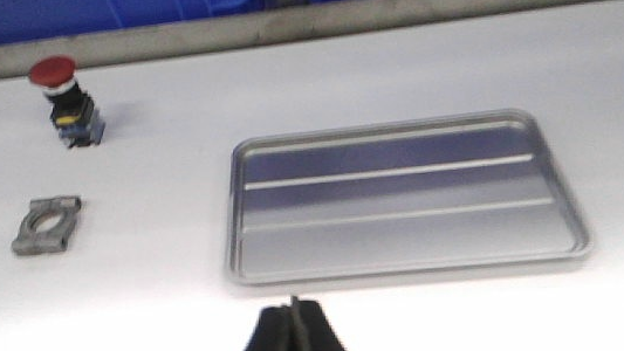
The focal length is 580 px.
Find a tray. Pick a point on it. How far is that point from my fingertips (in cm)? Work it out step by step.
Where the fingertips would meet: pixel (295, 348), depth: about 11.7 cm
Tray: pixel (452, 192), depth: about 41.4 cm
Ahead = object depth - fingertip depth = 41.4 - 11.7 = 29.7 cm
Right of the fingertips: about 12.0 cm
Down from the fingertips: about -3.0 cm
Straight-line distance = sqrt(ahead^2 + right^2 + down^2) = sqrt(29.7^2 + 12.0^2 + (-3.0)^2) = 32.2 cm
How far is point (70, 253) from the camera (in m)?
0.429
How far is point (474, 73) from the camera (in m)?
0.509
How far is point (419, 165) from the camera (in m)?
0.437
